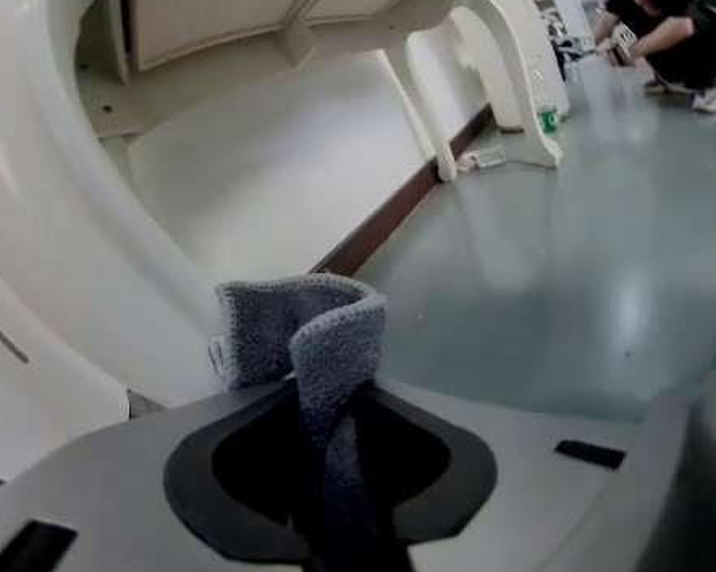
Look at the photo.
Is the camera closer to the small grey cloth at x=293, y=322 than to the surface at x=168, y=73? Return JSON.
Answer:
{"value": true}
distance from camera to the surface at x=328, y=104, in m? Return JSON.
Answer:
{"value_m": 0.566}
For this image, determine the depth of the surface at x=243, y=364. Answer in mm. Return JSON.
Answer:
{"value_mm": 102}
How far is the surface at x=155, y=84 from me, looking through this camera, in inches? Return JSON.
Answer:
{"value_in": 9.2}
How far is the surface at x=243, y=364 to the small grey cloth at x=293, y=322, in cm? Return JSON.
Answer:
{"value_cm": 3.0}
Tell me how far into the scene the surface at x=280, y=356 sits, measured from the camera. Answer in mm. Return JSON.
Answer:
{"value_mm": 107}
